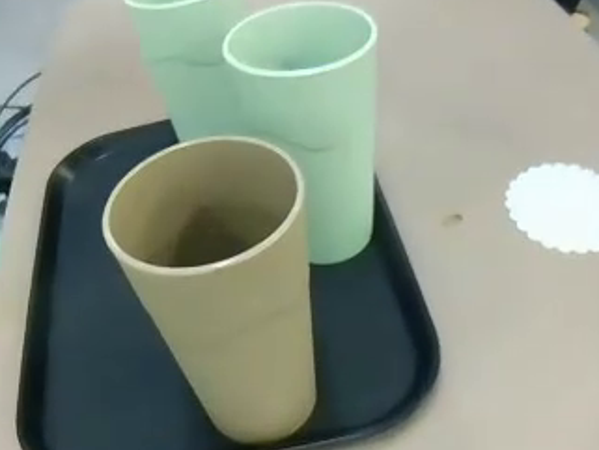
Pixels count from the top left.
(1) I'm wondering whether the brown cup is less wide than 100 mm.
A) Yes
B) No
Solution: A) Yes
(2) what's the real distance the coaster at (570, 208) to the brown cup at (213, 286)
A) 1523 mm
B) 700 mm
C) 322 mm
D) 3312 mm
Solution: C) 322 mm
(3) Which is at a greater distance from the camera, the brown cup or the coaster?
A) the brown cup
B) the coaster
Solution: B) the coaster
